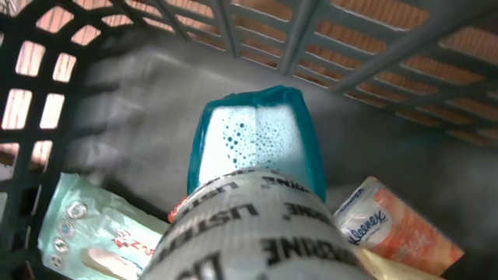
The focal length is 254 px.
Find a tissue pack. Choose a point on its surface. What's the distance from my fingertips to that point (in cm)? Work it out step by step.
Where the fingertips would meet: pixel (248, 229), depth ≈ 9.5 cm
Tissue pack: pixel (401, 229), depth ≈ 16.4 cm
Ahead = object depth − fingertip depth = 16.4 − 9.5 = 6.9 cm
Right of the fingertips ≈ 9.9 cm
Down from the fingertips ≈ 2.5 cm
Distance = √(ahead² + right² + down²) = √(6.9² + 9.9² + 2.5²) = 12.3 cm
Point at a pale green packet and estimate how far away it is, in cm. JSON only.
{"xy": [82, 229], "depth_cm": 17.8}
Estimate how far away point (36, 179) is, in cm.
18.3
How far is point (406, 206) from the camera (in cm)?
16.6
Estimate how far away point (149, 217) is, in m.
0.188
